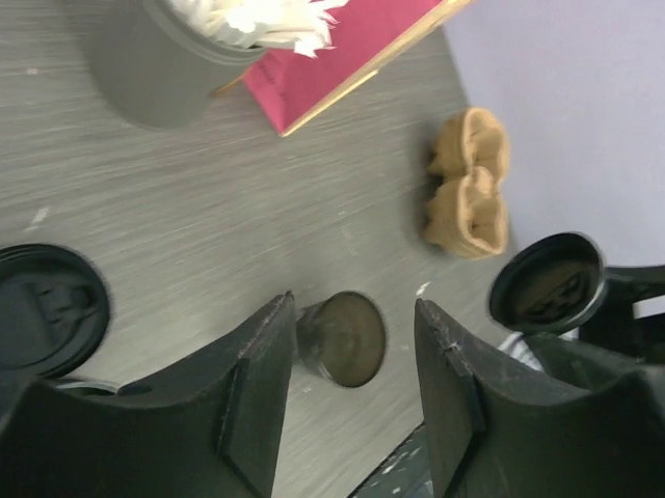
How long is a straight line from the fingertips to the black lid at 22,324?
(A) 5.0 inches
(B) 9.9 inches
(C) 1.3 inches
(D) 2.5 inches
B
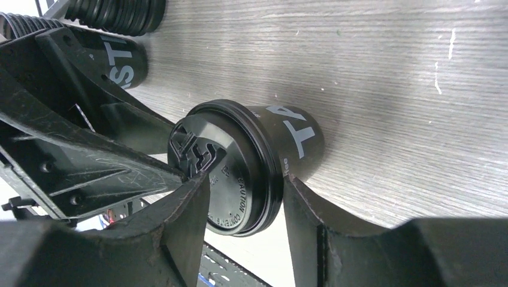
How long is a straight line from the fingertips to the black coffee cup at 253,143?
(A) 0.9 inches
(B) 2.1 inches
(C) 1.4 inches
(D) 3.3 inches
A
